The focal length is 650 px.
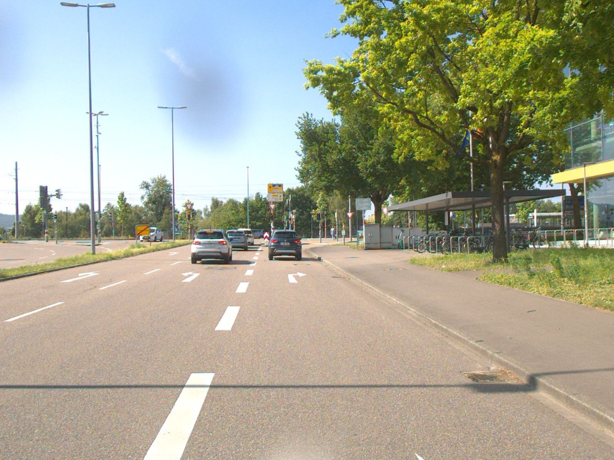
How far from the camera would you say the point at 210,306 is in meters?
13.3

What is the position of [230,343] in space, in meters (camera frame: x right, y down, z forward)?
(-1.05, 1.49, 8.99)

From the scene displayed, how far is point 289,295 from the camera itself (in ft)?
52.2

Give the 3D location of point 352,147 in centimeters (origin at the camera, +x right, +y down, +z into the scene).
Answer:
(304, -528, 4355)

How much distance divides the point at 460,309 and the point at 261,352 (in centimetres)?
481

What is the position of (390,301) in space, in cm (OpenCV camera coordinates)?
(188, 153, 1469)

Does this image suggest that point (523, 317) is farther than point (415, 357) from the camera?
Yes

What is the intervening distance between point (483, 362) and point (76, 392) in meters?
4.61

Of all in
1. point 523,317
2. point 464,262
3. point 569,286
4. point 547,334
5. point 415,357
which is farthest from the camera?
point 464,262

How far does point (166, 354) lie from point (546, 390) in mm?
4531

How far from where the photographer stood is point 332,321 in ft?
36.7

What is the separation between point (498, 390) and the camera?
642 cm

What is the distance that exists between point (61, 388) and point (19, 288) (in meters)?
12.4

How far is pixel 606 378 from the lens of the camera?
20.6ft

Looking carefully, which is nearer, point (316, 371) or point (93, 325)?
point (316, 371)

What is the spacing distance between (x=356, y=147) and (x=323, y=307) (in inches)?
1218

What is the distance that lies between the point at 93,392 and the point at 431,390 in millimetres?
3288

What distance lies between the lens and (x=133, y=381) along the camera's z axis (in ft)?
22.1

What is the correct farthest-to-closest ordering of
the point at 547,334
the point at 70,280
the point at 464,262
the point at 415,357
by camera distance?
the point at 464,262, the point at 70,280, the point at 547,334, the point at 415,357

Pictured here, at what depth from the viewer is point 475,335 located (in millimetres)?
9062

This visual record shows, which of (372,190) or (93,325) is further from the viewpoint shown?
(372,190)

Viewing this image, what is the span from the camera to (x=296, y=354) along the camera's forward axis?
26.8 feet

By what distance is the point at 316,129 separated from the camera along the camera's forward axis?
45039mm
